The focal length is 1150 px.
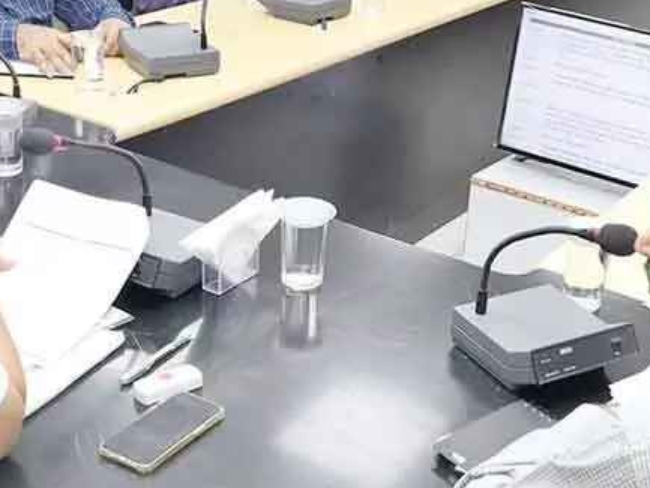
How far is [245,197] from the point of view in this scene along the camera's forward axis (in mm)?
1868

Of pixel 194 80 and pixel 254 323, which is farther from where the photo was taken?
pixel 194 80

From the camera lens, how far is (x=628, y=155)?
2386mm

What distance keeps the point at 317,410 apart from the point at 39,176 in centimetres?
82

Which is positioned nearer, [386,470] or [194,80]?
[386,470]

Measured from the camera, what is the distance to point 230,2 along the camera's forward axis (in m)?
3.12

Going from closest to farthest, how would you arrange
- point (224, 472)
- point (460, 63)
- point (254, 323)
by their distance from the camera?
point (224, 472), point (254, 323), point (460, 63)

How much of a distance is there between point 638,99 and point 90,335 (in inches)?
52.4

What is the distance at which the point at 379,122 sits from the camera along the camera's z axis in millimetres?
3151

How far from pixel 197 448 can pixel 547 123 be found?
4.66 feet

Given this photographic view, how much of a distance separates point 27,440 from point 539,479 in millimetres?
604

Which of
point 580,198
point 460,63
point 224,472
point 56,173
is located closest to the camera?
point 224,472

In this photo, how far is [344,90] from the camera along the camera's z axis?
297cm

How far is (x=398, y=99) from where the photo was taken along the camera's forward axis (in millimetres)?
3198

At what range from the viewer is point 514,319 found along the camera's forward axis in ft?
4.83

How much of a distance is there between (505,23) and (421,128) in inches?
20.8

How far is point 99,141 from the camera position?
2.07 m

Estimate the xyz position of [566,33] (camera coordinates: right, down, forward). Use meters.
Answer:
(0.51, -0.44, 2.38)

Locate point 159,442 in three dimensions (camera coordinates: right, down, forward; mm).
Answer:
(-179, 215, 1294)

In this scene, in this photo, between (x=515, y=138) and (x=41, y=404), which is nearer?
(x=41, y=404)

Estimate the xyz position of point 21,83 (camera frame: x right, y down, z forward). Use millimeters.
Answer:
(-627, -336, 2422)

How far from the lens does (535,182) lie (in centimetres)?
249

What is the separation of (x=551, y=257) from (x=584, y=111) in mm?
669
